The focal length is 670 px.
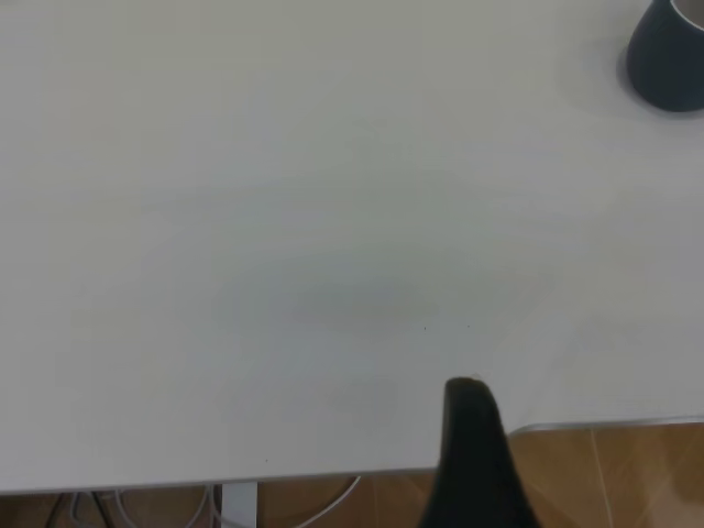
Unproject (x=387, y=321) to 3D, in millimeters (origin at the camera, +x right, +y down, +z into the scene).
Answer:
(20, 36, 485)

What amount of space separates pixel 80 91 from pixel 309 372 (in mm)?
319

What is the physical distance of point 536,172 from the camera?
53.9cm

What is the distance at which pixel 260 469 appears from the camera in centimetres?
44.2

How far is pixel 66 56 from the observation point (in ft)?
1.945

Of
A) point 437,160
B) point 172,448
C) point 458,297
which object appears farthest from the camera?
point 437,160

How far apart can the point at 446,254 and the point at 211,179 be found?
0.195m

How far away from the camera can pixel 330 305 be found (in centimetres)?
49.1

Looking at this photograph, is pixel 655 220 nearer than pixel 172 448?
No

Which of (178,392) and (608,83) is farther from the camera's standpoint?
(608,83)

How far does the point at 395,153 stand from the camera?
548 millimetres

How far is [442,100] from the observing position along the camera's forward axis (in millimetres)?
571

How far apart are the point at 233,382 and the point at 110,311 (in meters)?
0.107

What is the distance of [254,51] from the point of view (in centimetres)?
59.5

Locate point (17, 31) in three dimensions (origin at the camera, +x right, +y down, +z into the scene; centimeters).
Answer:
(-30.5, -21.5, 60.6)

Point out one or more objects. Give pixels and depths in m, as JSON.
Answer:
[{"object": "grey cup", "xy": [670, 56], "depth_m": 0.515}]

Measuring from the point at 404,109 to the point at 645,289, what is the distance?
23.8cm

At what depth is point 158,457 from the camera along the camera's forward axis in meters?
0.446
